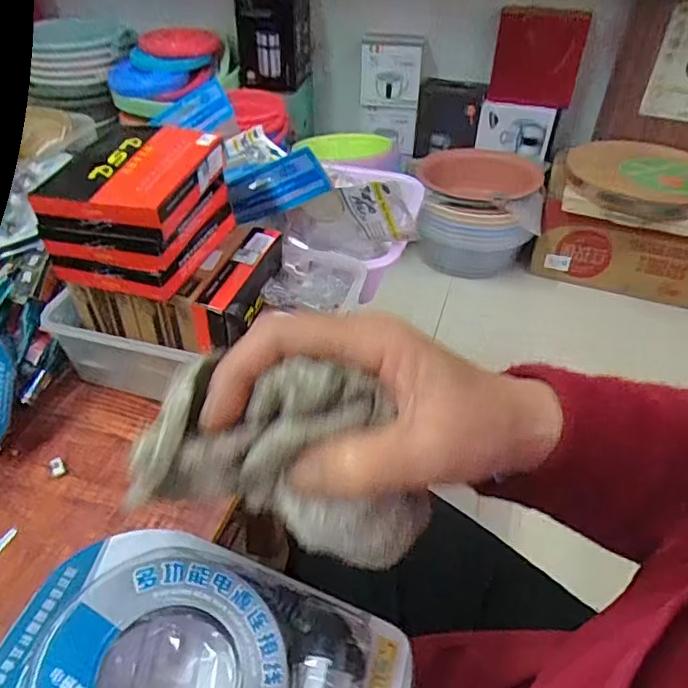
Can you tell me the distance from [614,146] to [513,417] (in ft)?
5.026

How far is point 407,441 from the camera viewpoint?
0.641 ft

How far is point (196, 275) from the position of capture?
1.681ft

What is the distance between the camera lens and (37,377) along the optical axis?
1.772ft

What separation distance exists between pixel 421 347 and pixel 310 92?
1549 mm

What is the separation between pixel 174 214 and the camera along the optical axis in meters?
0.461

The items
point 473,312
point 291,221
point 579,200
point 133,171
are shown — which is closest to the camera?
point 133,171

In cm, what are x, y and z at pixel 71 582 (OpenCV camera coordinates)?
(-11.9, 10.4, 24.6)

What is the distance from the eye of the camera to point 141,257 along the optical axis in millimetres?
458

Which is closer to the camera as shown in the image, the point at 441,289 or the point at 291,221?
the point at 291,221

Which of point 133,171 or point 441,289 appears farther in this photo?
point 441,289

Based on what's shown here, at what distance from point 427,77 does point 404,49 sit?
0.112 m

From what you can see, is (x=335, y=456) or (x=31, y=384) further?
(x=31, y=384)

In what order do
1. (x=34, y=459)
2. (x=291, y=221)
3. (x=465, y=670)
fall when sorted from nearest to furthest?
(x=465, y=670)
(x=34, y=459)
(x=291, y=221)

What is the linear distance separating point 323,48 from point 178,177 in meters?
1.214

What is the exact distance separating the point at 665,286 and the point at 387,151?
815mm

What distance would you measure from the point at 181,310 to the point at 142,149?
14.0 cm

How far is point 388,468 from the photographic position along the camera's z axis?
19.2cm

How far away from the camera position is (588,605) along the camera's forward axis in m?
0.463

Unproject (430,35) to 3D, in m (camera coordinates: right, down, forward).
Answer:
(0.279, -0.991, 1.802)

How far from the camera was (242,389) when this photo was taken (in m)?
0.194

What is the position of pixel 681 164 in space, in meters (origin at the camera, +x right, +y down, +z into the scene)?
(0.860, -0.456, 1.429)

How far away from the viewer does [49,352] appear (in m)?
0.541
